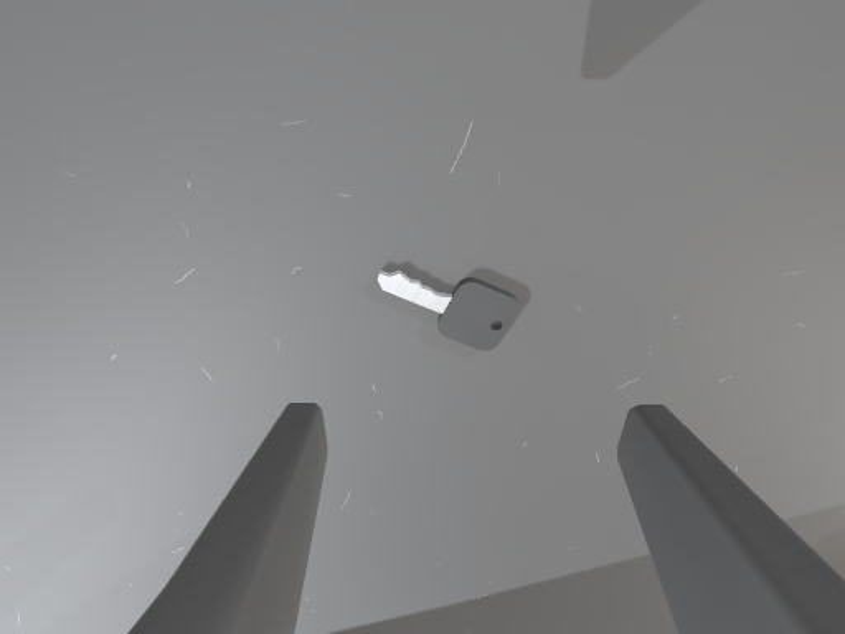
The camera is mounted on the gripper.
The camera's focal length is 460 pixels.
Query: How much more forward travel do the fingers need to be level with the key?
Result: 2.3 inches.
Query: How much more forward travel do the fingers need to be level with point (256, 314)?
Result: 2.4 inches.
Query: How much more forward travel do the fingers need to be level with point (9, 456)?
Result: 2.4 inches.
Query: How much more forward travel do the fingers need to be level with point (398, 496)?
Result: 2.5 inches.
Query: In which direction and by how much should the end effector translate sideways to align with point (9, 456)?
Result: Left: 7.2 inches.
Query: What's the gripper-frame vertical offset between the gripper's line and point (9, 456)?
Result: Down: 3.1 inches.
